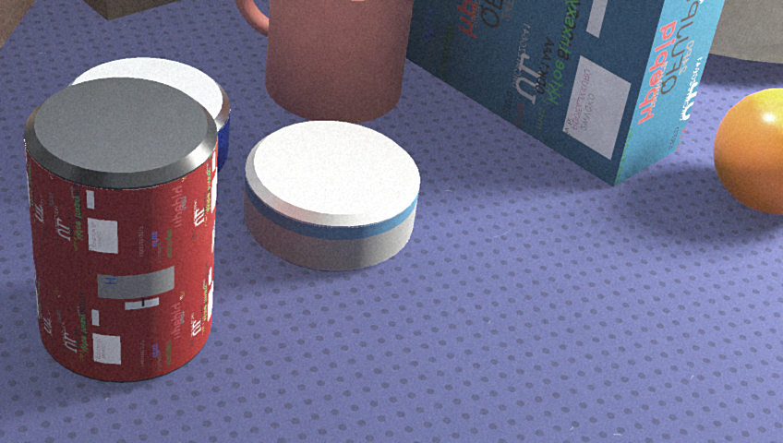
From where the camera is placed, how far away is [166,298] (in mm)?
511

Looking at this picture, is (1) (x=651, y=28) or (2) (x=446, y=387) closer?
(2) (x=446, y=387)

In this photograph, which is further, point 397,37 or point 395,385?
point 397,37

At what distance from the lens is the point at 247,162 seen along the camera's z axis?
2.018ft

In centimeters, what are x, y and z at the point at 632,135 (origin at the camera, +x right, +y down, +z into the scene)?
(12.7, -4.6, 67.1)

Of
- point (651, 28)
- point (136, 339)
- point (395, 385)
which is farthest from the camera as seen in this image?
point (651, 28)

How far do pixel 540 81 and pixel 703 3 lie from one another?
0.320ft

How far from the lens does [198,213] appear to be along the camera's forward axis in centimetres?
49.9

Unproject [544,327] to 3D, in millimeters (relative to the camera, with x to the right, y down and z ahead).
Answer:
(71, 49, 594)

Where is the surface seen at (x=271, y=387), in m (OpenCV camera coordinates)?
(-0.051, 0.071, 0.544)

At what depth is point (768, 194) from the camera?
656mm

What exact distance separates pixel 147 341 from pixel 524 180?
0.815 feet

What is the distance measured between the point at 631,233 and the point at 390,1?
175mm

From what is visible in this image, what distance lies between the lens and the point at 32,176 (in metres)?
0.48

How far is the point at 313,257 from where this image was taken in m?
0.60

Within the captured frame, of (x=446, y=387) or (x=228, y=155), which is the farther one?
(x=228, y=155)

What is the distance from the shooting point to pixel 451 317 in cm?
59.2

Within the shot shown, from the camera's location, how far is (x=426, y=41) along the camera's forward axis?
2.468 ft

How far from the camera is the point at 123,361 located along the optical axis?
52.3cm

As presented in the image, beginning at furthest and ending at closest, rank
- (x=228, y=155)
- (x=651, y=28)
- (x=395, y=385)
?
(x=228, y=155) > (x=651, y=28) > (x=395, y=385)

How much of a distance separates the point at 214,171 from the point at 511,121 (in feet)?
0.87

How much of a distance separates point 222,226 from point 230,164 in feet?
0.17

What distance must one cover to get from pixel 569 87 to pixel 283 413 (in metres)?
0.26
